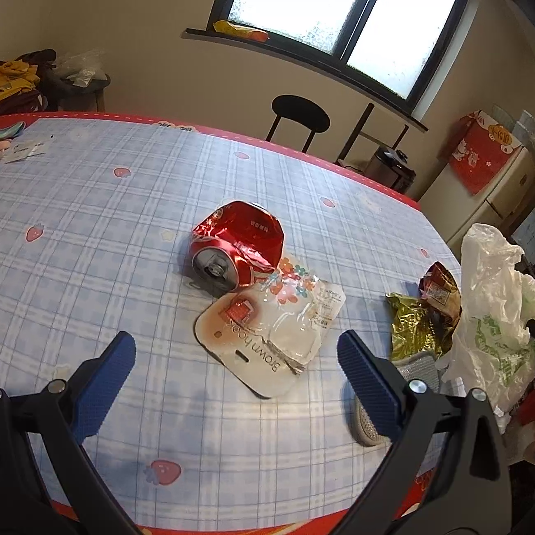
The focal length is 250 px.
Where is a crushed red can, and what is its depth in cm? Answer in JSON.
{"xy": [236, 250], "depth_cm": 23.5}
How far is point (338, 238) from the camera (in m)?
0.38
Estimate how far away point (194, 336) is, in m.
0.23
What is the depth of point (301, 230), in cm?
36.4
